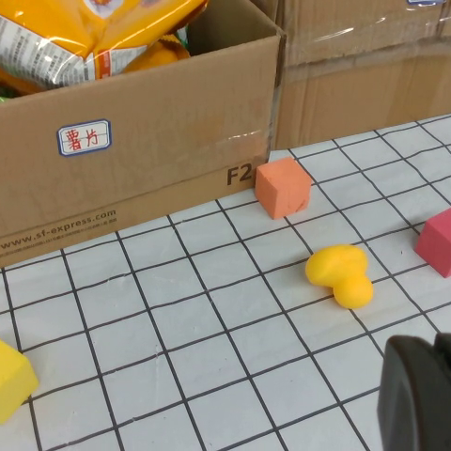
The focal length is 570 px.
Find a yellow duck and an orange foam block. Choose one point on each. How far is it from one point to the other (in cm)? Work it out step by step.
Yellow duck: at (337, 267), depth ≈ 42.5 cm
Orange foam block: at (284, 183), depth ≈ 49.4 cm
Difference across the image ≈ 7.5 cm
Depth difference = 49.4 - 42.5 = 6.9 cm
Total distance = sqrt(difference across the image^2 + depth difference^2) = sqrt(7.5^2 + 6.9^2) = 10.2 cm
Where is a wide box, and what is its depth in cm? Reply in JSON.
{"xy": [2, 194], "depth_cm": 39.9}
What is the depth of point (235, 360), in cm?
41.0
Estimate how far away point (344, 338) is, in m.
0.42
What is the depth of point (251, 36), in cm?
47.2
